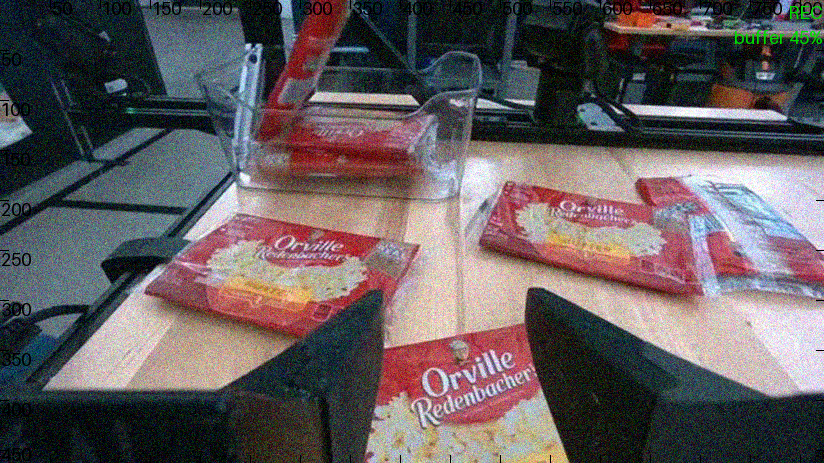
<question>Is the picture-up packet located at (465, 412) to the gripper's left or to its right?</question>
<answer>right</answer>
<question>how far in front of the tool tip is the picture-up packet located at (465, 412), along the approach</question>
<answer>6.1 centimeters</answer>
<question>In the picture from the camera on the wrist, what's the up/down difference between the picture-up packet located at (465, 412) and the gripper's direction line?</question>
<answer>9.5 centimeters down</answer>
